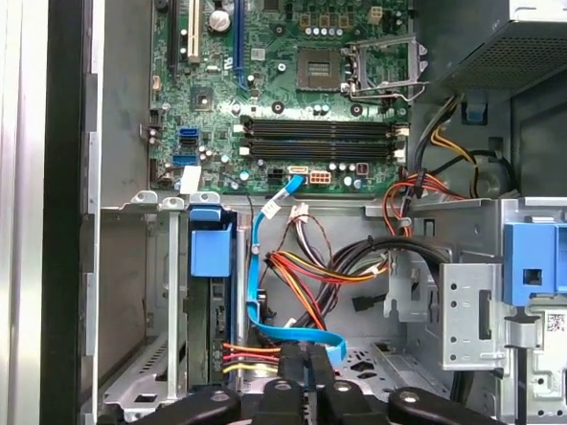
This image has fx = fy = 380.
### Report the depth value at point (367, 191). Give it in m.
0.362 m

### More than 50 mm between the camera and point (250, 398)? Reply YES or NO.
YES

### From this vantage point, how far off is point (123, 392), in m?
0.225 m

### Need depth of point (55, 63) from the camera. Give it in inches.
7.8 in

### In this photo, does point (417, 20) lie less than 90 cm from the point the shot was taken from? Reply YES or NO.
YES

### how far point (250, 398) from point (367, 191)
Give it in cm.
27.6 cm

